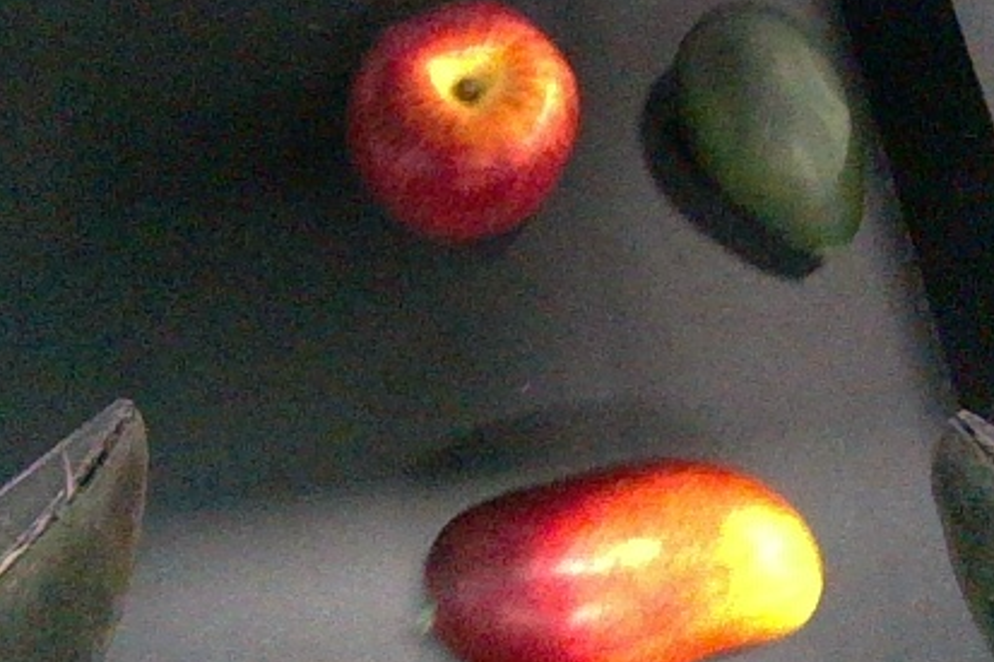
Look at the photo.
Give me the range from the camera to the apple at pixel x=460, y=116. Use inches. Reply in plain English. Along the camera's viewing axis, the apple at pixel x=460, y=116 is 12.2 inches out.
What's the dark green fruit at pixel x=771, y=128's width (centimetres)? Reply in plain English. Side to side, the width of the dark green fruit at pixel x=771, y=128 is about 5.7 centimetres.
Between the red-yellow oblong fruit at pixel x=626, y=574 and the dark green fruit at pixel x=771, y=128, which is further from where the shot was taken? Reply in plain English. Of the dark green fruit at pixel x=771, y=128 and the red-yellow oblong fruit at pixel x=626, y=574, the more distant from the viewpoint is the dark green fruit.
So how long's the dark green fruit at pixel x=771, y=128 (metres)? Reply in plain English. The longest side of the dark green fruit at pixel x=771, y=128 is approximately 0.098 metres.
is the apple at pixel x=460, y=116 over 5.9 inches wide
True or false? False.
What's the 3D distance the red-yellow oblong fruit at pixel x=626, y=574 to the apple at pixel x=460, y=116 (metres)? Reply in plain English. The real-world distance between the red-yellow oblong fruit at pixel x=626, y=574 and the apple at pixel x=460, y=116 is approximately 0.148 metres.
